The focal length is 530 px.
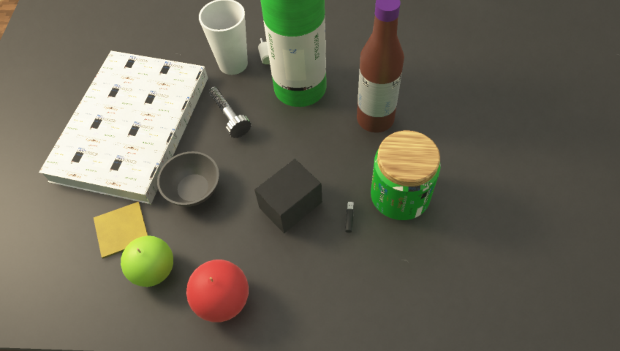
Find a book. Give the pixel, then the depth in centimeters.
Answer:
(126,126), 81.9 centimeters

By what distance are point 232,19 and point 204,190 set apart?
0.958 feet

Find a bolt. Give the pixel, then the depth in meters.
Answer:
(235, 122), 0.804 meters

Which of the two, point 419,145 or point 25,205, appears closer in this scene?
point 419,145

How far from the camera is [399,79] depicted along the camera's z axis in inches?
29.29

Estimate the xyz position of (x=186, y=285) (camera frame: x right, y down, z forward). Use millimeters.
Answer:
(-167, 148, 713)

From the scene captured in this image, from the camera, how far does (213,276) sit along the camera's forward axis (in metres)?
0.643

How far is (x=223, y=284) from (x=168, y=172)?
0.223 meters

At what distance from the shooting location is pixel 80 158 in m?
0.792

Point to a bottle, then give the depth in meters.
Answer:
[380,70], 0.710 meters

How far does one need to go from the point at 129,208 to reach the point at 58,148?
0.151 m

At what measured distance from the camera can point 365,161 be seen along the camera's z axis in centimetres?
80.3

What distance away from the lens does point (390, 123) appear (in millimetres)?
821

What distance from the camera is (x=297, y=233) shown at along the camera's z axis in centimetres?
74.6

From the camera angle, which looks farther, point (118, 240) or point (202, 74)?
point (202, 74)

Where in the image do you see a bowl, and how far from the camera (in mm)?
(188,178), 796 mm

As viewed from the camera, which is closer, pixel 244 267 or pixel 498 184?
pixel 244 267

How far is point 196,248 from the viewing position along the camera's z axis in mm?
741

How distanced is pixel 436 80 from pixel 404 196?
28.2cm

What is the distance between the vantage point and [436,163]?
2.197ft

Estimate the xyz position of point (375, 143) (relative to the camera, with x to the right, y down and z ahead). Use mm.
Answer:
(101, -49, 819)
